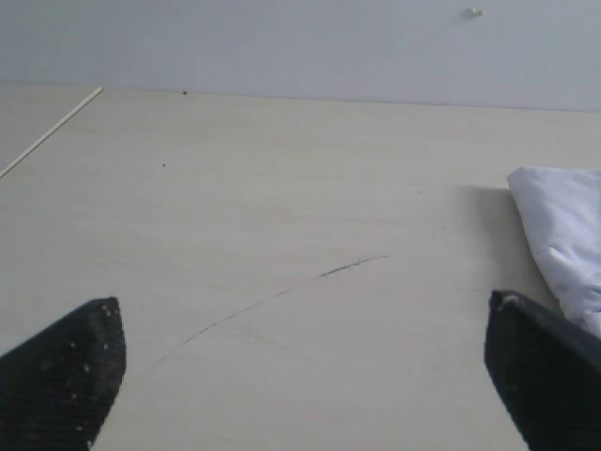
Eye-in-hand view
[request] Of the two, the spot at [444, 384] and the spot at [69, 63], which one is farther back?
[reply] The spot at [69, 63].
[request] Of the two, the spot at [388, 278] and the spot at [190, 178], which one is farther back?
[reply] The spot at [190, 178].
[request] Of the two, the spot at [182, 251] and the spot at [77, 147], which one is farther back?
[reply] The spot at [77, 147].
